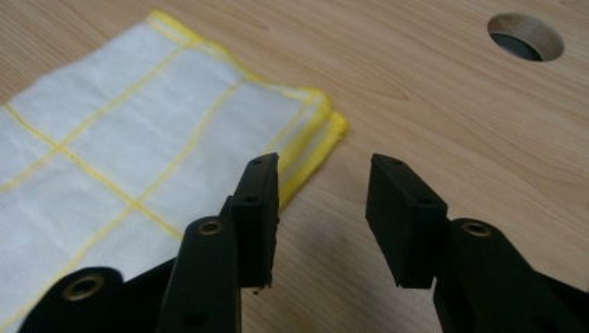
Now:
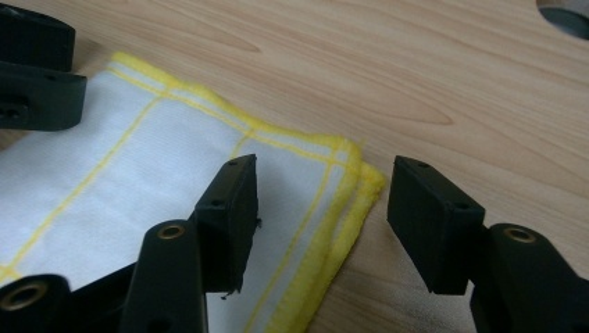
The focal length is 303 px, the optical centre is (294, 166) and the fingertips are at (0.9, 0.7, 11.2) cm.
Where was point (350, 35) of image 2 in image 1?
[340, 27]
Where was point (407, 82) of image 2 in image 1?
[378, 67]
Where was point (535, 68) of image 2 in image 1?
[477, 71]
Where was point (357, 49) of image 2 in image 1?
[344, 38]
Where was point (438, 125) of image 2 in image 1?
[396, 99]
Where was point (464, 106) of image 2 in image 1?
[418, 89]
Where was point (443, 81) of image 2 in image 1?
[406, 69]
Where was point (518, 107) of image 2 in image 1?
[459, 95]
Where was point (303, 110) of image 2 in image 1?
[295, 74]
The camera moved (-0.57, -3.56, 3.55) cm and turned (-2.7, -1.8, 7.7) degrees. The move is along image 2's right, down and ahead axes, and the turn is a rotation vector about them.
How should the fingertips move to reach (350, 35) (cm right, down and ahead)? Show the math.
Same point in image 1: (340, 27)
Lens distortion: small
Without the rotation = (340, 27) rotated by (2.7, 1.8, -7.7) degrees = (330, 3)
Shift in y = 3 - 35 = -32 px
Pixels from centre = 3 - 166 = -163 px
Depth = (focal length * move down - pixels from centre * move ahead) / shift = (303 * (-3.56) - (-163) * 3.55) / (-32) = (-1078.68 - (-578.65)) / (-32) = -500.03 / (-32) = 15.6 cm
Right of the camera = (x - centre x) * depth / focal length = (350 - 294) * 15.6 / 303 = 2.9 cm
Down from the camera = (y - centre y) * depth / focal length = (35 - 166) * 15.6 / 303 = -6.7 cm
From the fingertips = (right, down, depth) - fingertips = (2.9, -6.7, 15.6) - (0.9, 0.7, 11.2) = (2.0, -7.4, 4.4) cm
Would closing now pinch that exact spot? no
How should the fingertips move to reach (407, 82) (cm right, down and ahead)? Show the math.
Same point in image 1: (378, 67)
Lens distortion: small
Without the rotation = (378, 67) rotated by (2.7, 1.8, -7.7) degrees = (374, 39)
Shift in y = 39 - 82 = -43 px
Pixels from centre = 39 - 166 = -127 px
Depth = (focal length * move down - pixels from centre * move ahead) / shift = (303 * (-3.56) - (-127) * 3.55) / (-43) = (-1078.68 - (-450.85)) / (-43) = -627.83 / (-43) = 14.6 cm
Right of the camera = (x - centre x) * depth / focal length = (407 - 294) * 14.6 / 303 = 5.4 cm
Down from the camera = (y - centre y) * depth / focal length = (82 - 166) * 14.6 / 303 = -4.0 cm
From the fingertips = (right, down, depth) - fingertips = (5.4, -4.0, 14.6) - (0.9, 0.7, 11.2) = (4.5, -4.7, 3.4) cm
Would closing now pinch that exact spot? no
